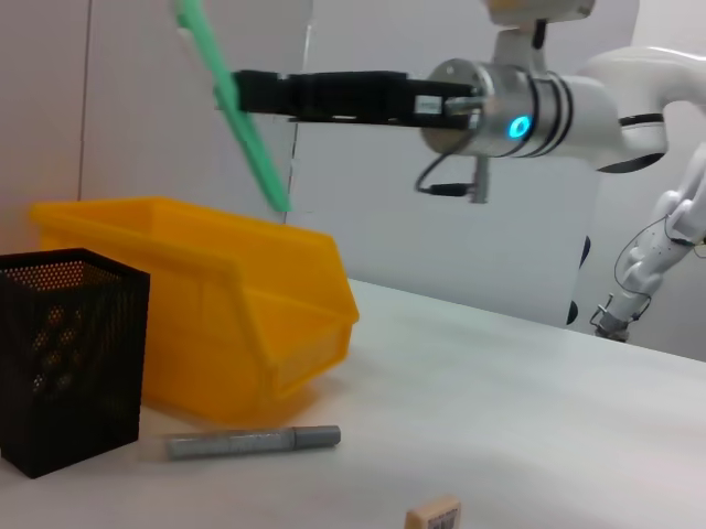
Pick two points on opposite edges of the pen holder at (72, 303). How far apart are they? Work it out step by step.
True size: about 13.2 cm
Opposite edges: (75, 250), (75, 462)
Size in the image = 462 - 250 = 212 px
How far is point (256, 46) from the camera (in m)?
0.787
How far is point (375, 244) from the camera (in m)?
0.930
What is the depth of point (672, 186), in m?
2.321
